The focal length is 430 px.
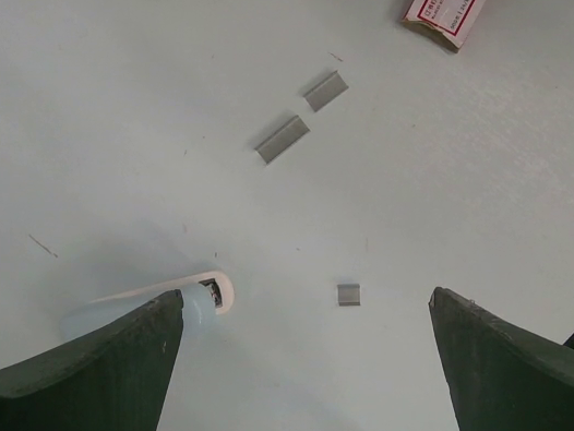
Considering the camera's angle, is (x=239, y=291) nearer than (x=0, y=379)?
No

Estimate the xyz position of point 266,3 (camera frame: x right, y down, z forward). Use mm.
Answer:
(-13, -134, 271)

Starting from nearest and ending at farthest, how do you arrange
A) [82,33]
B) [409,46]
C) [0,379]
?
[0,379] → [409,46] → [82,33]

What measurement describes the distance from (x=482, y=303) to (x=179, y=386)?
21.6 cm

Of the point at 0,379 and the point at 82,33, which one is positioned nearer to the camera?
the point at 0,379

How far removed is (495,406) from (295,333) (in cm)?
20.3

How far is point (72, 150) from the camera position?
29.3cm

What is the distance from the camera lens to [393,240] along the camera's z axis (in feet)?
0.91

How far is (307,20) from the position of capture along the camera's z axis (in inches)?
10.61

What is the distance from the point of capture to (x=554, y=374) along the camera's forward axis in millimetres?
74

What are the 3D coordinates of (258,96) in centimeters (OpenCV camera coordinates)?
(-1.8, -7.6, 27.7)

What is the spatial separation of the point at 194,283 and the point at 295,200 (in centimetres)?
8.2

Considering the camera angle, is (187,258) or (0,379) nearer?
(0,379)

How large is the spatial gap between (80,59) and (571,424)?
1.040 feet

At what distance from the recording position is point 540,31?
0.25 m

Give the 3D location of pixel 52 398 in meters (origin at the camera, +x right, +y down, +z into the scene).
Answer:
(-0.040, 0.032, 0.074)

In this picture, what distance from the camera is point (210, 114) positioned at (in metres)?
0.28

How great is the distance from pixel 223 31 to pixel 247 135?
0.07 metres

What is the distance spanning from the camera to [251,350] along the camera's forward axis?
29.3 cm

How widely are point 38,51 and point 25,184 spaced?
0.09m

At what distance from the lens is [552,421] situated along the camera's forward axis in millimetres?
73

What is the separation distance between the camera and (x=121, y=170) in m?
0.29

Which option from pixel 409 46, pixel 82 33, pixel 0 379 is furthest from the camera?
pixel 82 33
